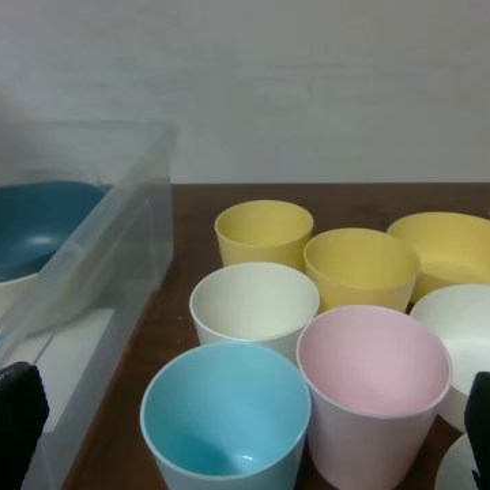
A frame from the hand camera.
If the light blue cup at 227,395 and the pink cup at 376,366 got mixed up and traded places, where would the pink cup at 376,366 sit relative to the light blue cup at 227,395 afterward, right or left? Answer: Left
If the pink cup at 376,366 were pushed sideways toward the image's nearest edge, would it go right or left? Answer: Right
